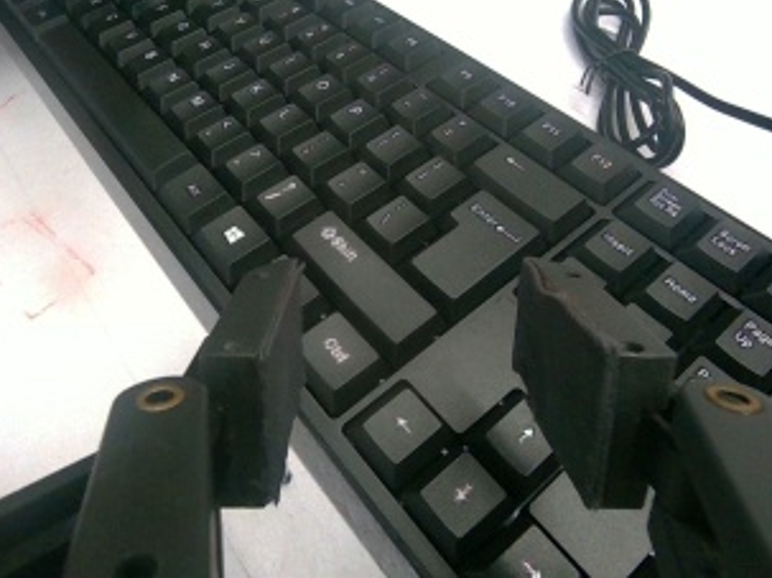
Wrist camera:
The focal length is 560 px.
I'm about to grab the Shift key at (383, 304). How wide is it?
roughly 1.8 cm
